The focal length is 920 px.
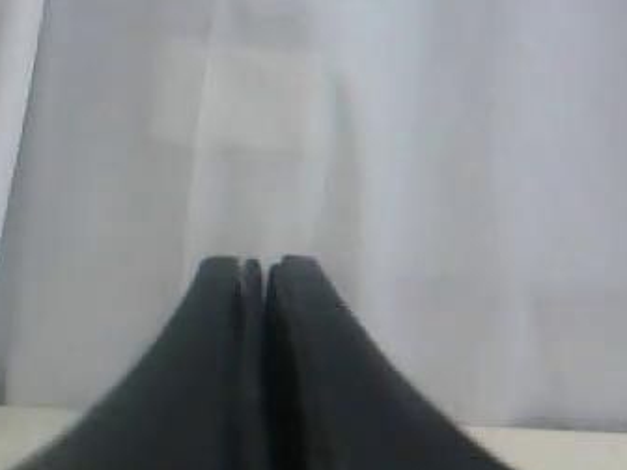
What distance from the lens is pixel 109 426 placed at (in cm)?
7.6

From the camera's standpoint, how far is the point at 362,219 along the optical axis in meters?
0.70

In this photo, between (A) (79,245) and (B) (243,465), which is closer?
(B) (243,465)

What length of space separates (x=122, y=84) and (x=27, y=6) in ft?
0.29

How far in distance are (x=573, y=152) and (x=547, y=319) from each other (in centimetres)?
13.4

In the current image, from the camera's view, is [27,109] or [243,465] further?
[27,109]

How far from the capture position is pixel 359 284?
0.72 meters

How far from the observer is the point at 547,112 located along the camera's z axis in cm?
69.4

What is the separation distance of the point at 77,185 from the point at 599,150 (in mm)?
393

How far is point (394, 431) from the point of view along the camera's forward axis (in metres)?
0.08

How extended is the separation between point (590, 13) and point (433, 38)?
0.12 metres

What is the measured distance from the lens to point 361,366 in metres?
0.09

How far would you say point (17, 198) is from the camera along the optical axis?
674 millimetres

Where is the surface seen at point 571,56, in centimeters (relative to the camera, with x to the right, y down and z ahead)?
(19.2, -13.3, 68.4)

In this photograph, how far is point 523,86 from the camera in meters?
0.69

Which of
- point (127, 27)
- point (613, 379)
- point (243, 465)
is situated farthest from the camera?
point (613, 379)

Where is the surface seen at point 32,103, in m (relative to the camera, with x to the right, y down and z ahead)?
(-0.203, -0.095, 0.652)

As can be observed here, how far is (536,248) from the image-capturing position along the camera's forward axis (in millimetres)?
723

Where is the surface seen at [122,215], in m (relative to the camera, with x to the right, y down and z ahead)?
(-0.143, -0.014, 0.682)

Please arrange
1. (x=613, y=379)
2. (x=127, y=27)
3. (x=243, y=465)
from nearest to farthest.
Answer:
(x=243, y=465)
(x=127, y=27)
(x=613, y=379)

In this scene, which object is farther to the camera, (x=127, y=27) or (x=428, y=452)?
(x=127, y=27)

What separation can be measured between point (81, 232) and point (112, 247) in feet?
0.09

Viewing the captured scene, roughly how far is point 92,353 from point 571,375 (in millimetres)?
375
